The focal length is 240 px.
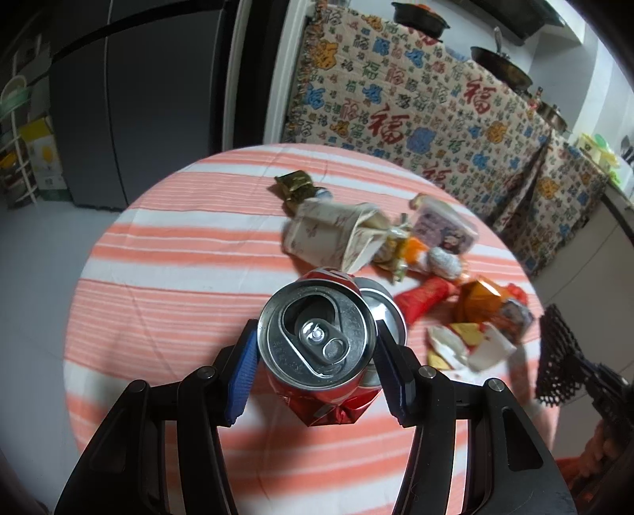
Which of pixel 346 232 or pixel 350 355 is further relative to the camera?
pixel 346 232

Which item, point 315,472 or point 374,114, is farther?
point 374,114

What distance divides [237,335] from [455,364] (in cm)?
20.0

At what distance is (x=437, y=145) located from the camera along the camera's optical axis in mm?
660

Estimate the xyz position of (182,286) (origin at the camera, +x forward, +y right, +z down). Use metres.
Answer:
(0.192, -0.114, 0.020)

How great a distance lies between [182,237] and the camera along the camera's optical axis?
0.224 meters

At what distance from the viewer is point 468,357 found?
194mm

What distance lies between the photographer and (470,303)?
0.195 meters

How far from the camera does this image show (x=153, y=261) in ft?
0.651

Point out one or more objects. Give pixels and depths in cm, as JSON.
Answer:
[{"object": "table", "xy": [167, 277], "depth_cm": 19.2}, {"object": "cream paper bag", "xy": [329, 238], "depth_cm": 20.0}, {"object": "crushed red can", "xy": [317, 341], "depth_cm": 9.8}]

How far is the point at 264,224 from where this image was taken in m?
0.261

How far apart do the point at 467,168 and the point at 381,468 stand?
905 millimetres

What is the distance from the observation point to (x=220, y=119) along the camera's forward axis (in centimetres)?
58.6

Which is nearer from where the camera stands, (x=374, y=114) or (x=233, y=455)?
(x=233, y=455)

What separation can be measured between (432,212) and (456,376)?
187 millimetres

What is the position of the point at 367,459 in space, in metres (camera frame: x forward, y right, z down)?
(0.134, 0.037, 0.142)

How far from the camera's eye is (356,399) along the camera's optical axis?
0.107 metres

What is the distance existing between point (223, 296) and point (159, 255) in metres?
0.080
